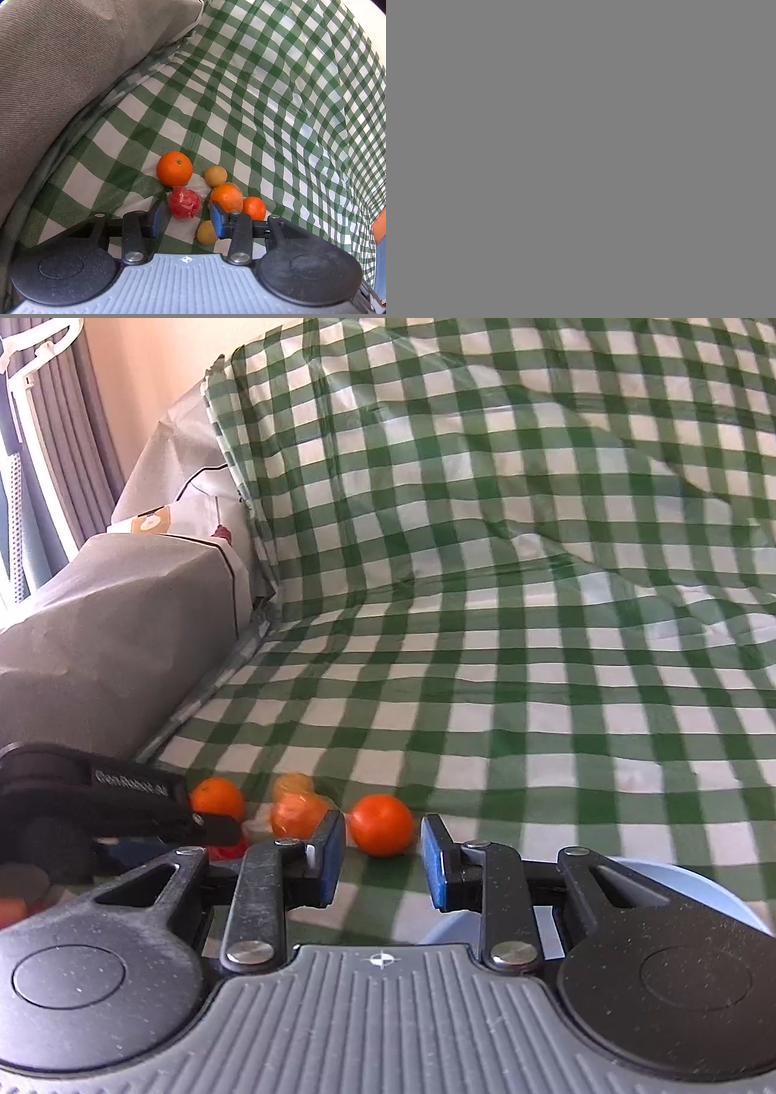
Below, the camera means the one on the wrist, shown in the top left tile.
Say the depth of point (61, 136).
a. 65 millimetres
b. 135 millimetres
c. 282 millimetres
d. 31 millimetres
b
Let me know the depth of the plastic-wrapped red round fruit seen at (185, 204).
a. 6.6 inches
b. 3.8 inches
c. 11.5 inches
a
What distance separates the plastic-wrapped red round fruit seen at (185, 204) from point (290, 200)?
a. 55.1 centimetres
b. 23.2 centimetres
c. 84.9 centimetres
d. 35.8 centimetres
b
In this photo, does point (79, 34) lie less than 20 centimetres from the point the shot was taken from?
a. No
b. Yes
b
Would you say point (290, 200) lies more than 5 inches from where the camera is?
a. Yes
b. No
a
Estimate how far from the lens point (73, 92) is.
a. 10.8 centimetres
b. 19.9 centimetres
a
